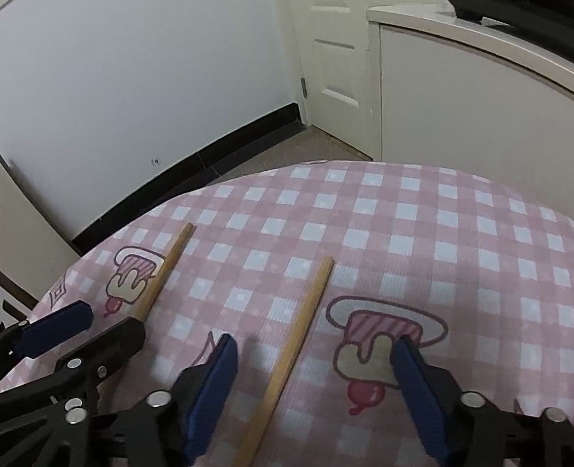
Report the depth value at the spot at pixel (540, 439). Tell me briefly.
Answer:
Looking through the camera, the spot at pixel (540, 439) is about 0.045 m away.
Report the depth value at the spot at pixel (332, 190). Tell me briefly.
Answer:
Looking through the camera, the spot at pixel (332, 190) is about 0.182 m away.
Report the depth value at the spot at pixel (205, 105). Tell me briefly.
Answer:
Looking through the camera, the spot at pixel (205, 105) is about 1.296 m away.
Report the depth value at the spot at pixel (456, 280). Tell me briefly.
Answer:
Looking through the camera, the spot at pixel (456, 280) is about 0.127 m away.
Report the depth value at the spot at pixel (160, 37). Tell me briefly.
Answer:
Looking through the camera, the spot at pixel (160, 37) is about 0.983 m away.
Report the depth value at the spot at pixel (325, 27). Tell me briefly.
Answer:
Looking through the camera, the spot at pixel (325, 27) is about 1.017 m away.
